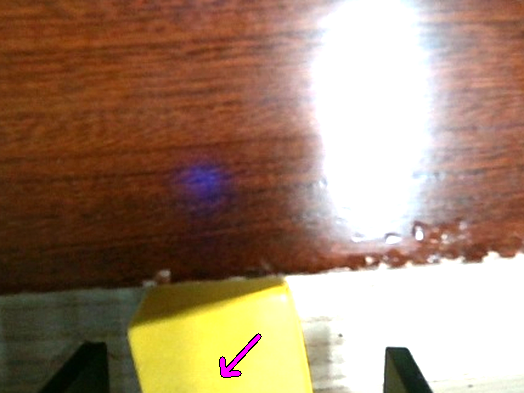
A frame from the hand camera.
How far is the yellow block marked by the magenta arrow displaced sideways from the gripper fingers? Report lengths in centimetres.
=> left 0.7 cm
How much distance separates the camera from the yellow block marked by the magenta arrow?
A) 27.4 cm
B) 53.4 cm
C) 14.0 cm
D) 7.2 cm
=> C
